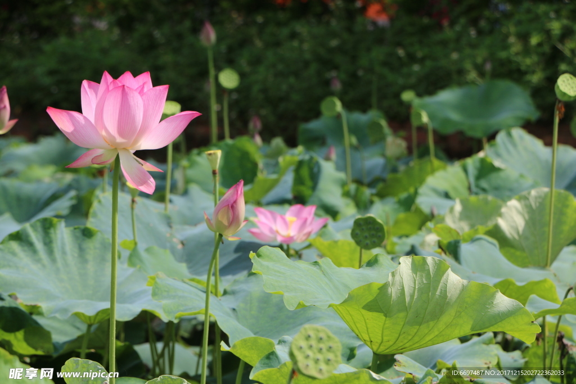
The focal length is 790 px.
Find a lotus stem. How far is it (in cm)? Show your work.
Pixel: (553, 187)
Endpoints: (549, 265), (558, 102)
Size in pixels = √((558 − 549)² + (265 − 102)²) = 163 px
Real size ≈ 35.0 cm
Distance = focal length × real size / size in pixels = 790 × 35.0 / 163 = 169.6 cm
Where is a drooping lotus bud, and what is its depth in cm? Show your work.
Pixel: (229, 213)
Endpoints: (220, 233), (242, 180)
Size in pixels = √((242 − 220)² + (233 − 180)²) = 57 px
Real size ≈ 8.9 cm
Distance = focal length × real size / size in pixels = 790 × 8.9 / 57 = 123.4 cm
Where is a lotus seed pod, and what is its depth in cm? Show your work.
Pixel: (315, 352)
Endpoints: (302, 327), (329, 375)
Size in pixels = √((329 − 302)² + (375 − 327)²) = 55 px
Real size ≈ 6.8 cm
Distance = focal length × real size / size in pixels = 790 × 6.8 / 55 = 97.7 cm
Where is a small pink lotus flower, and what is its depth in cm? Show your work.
Pixel: (121, 125)
Endpoints: (50, 116), (181, 130)
Size in pixels = √((181 − 50)² + (130 − 116)²) = 132 px
Real size ≈ 19.0 cm
Distance = focal length × real size / size in pixels = 790 × 19.0 / 132 = 113.7 cm
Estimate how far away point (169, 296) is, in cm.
139.5
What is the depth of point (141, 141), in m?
1.15
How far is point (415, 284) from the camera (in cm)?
122.1
